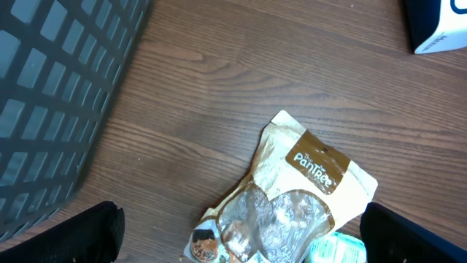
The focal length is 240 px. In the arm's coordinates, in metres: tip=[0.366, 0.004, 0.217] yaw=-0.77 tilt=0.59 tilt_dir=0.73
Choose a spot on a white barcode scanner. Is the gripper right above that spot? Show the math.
White barcode scanner: at (436, 17)
Where the gripper would land: (225, 179)
Offset right in the picture: about 0.259 m
Offset up in the picture: about 0.205 m
Picture right, in the arm's axes = (cos(yaw), sin(yaw)) = (cos(-0.77), sin(-0.77)) = (0.718, -0.696)
Picture up, in the arm's axes = (-sin(yaw), cos(yaw)) = (0.696, 0.718)
Move = offset right * picture right + offset up * picture up = 0.259 * (0.718, -0.696) + 0.205 * (0.696, 0.718) = (0.329, -0.033) m
Goal = tip + move = (0.366, 0.004) + (0.329, -0.033) = (0.695, -0.029) m
Distance to move = sqrt(0.329^2 + (-0.033)^2) = 0.331 m
Lined up (within 0.02 m)? 0.331 >= 0.02, so no
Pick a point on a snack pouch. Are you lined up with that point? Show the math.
Snack pouch: at (305, 190)
Where the gripper would land: (225, 179)
Offset right in the picture: about 0.096 m
Offset up in the picture: about -0.010 m
Picture right, in the arm's axes = (cos(yaw), sin(yaw)) = (cos(-0.77), sin(-0.77)) = (0.718, -0.696)
Picture up, in the arm's axes = (-sin(yaw), cos(yaw)) = (0.696, 0.718)
Move = offset right * picture right + offset up * picture up = 0.096 * (0.718, -0.696) + (-0.010) * (0.696, 0.718) = (0.062, -0.074) m
Goal = tip + move = (0.366, 0.004) + (0.062, -0.074) = (0.428, -0.070) m
Distance to move = sqrt(0.062^2 + (-0.074)^2) = 0.097 m
Lined up (within 0.02 m)? 0.097 >= 0.02, so no
